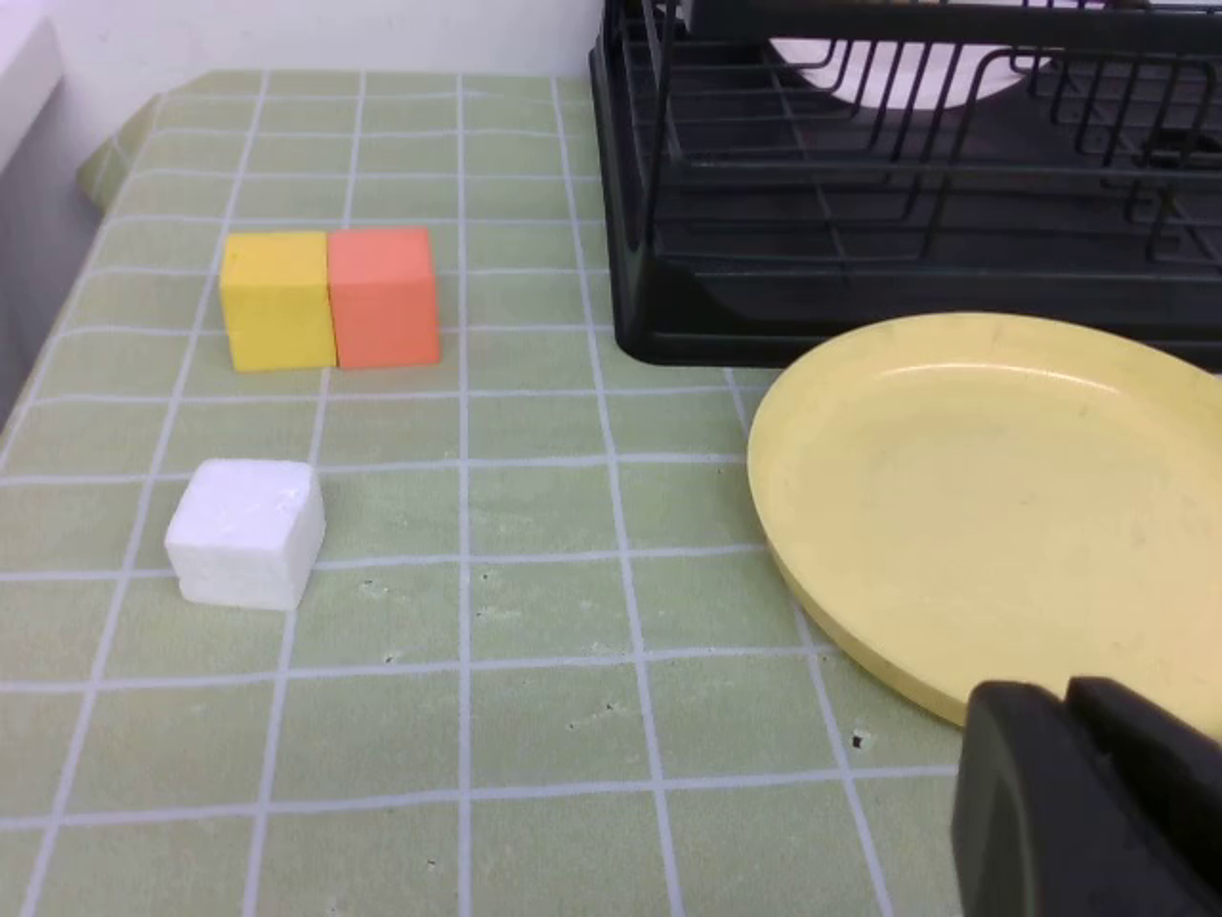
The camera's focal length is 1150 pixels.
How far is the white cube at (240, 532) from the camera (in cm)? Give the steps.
True size ≈ 4.2 cm
Edges: (169, 526), (322, 539)
Apparent size = √((322 − 169)² + (539 − 526)²) = 154 px
Distance from the camera = focal length × true size ÷ apparent size = 1150 × 4.2 ÷ 154 = 31.4 cm
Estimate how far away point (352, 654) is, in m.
0.323
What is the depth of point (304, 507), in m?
0.332
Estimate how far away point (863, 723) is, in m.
0.310
